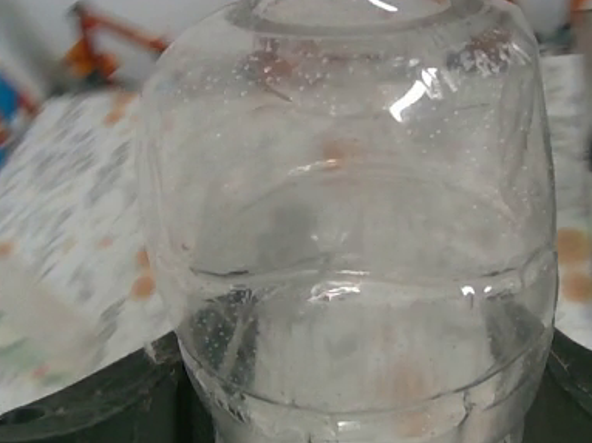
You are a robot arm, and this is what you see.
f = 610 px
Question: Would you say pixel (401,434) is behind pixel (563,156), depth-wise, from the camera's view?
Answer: nope

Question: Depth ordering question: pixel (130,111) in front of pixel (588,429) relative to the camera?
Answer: nope

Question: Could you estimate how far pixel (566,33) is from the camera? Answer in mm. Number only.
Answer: 678

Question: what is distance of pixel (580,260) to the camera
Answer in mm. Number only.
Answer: 481

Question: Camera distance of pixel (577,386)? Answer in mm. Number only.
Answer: 82

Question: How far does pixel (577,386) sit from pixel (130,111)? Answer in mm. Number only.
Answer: 791

